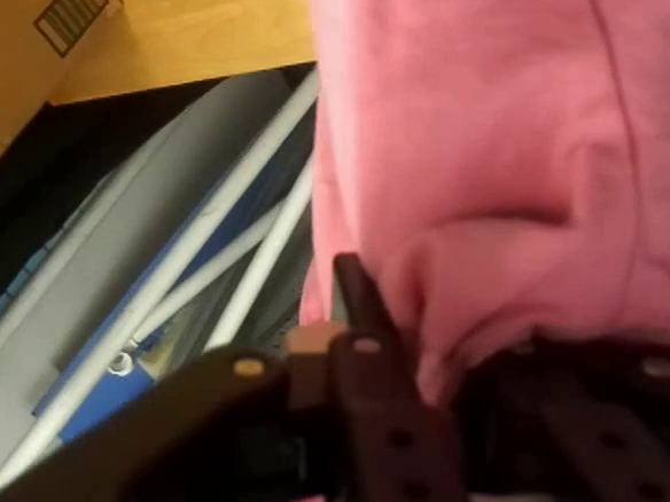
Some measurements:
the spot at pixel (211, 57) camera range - 75.3 centimetres
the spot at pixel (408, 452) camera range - 9.8 centimetres
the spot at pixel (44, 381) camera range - 153.2 centimetres
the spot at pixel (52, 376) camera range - 154.9 centimetres
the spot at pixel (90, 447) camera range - 10.2 centimetres
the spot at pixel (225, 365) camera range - 12.0 centimetres
